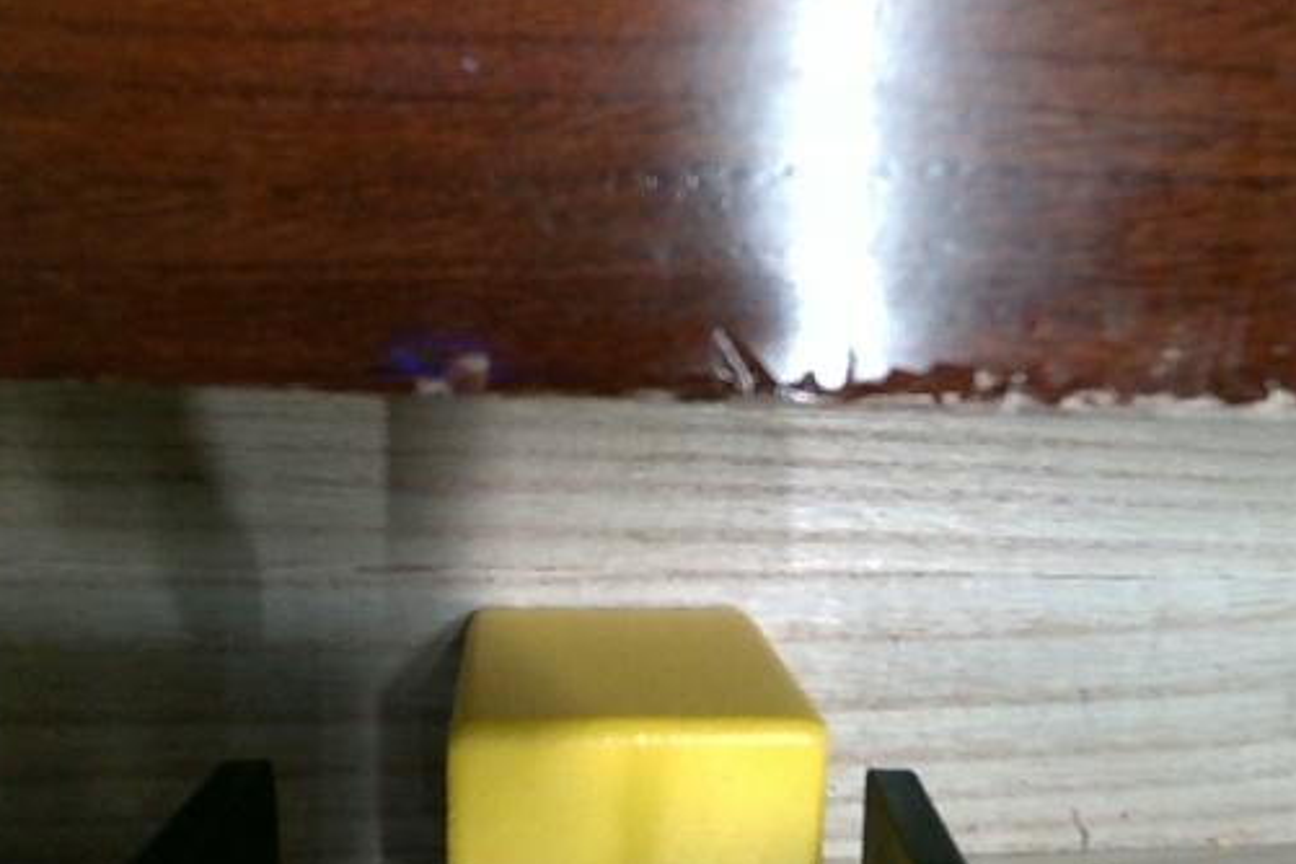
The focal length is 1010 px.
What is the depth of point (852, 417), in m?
0.17
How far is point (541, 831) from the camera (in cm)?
12.5
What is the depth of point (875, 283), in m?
0.08
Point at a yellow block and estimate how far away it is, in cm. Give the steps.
Location: (635, 748)
Opposite edges: (451, 827), (821, 827)
Apparent size = 821 - 451 = 370 px
True size ≈ 4.7 cm
Distance = focal length × true size / apparent size = 1010 × 4.7 / 370 = 12.8 cm
